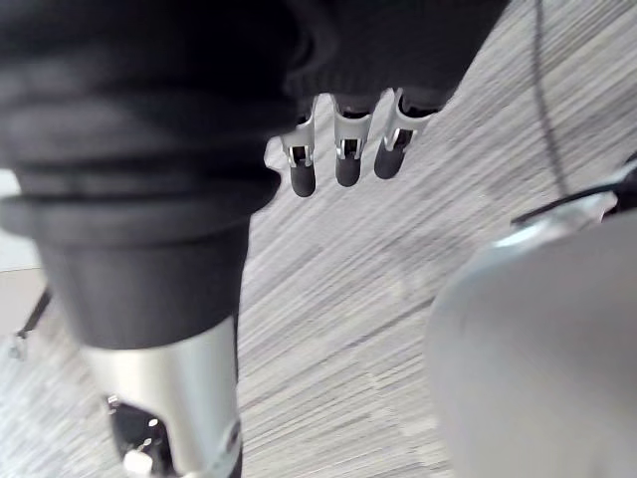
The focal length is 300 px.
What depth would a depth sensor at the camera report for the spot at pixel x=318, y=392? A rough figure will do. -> 26 inches
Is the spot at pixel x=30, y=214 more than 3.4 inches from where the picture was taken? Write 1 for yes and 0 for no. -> 0
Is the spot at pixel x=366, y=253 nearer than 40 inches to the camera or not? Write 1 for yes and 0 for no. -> 1
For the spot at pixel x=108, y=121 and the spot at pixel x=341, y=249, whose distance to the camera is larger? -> the spot at pixel x=341, y=249
